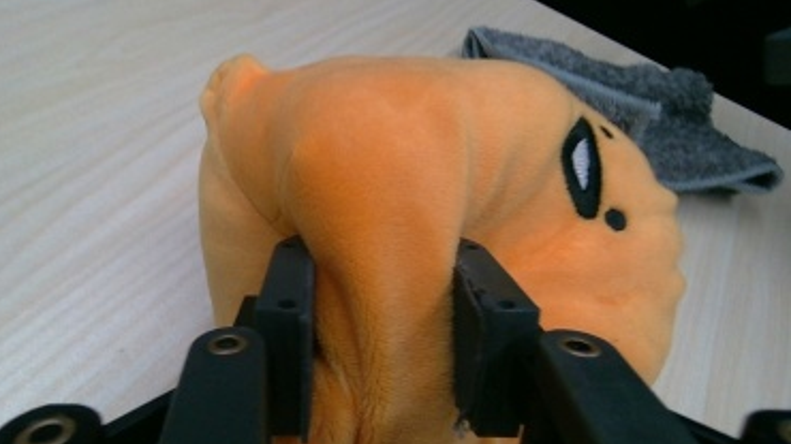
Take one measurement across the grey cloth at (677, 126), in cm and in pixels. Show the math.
True span ≈ 15.7 cm
Edges: (540, 38), (772, 187)
Span in the image = √((772 − 540)² + (187 − 38)²) = 276 px
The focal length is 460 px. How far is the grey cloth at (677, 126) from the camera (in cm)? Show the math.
Depth = focal length × true span / span in the image = 460 × 15.7 / 276 = 26.2 cm
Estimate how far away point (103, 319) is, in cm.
16.1
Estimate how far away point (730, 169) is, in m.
0.248
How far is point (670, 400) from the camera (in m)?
0.188
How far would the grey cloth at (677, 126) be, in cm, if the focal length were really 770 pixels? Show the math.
Depth = focal length × true span / span in the image = 770 × 15.7 / 276 = 43.8 cm
